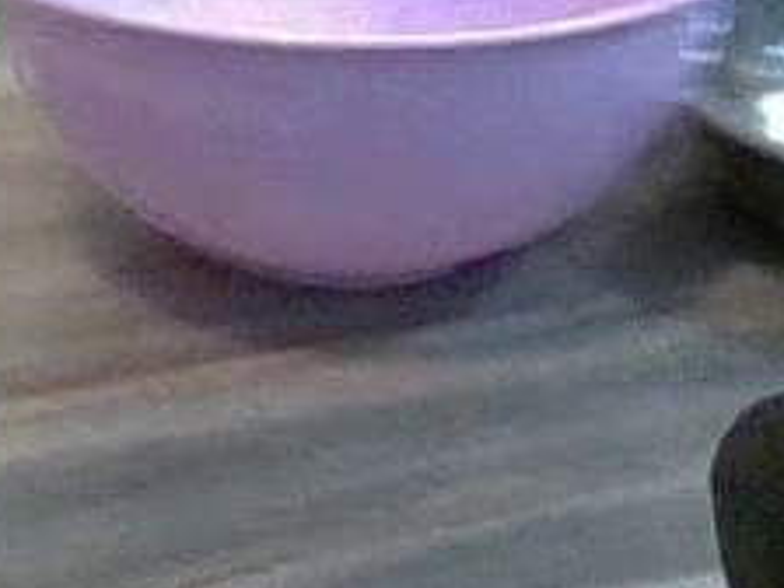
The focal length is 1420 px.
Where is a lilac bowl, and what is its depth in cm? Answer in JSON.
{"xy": [358, 61], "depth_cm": 21.1}
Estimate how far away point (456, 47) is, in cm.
20.9
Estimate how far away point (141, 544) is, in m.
0.213
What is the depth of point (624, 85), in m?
0.233
